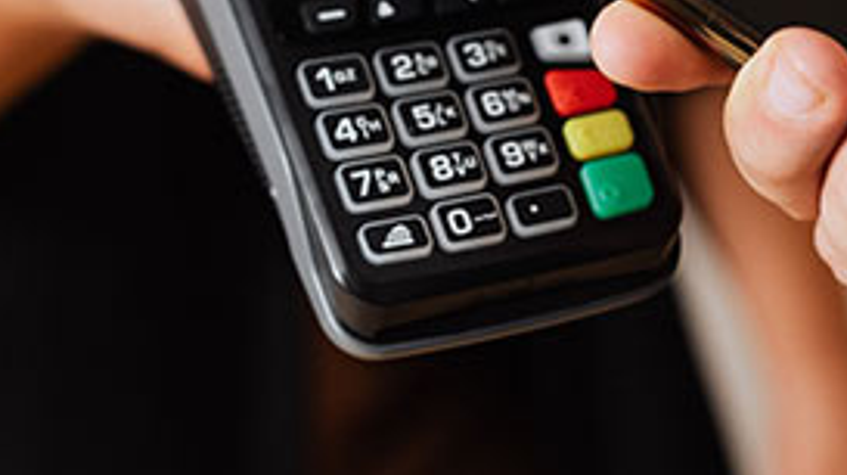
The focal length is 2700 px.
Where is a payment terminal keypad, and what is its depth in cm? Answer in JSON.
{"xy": [470, 128], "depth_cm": 45.3}
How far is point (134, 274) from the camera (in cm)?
59.0
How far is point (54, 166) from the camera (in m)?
0.588
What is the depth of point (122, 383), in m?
0.585
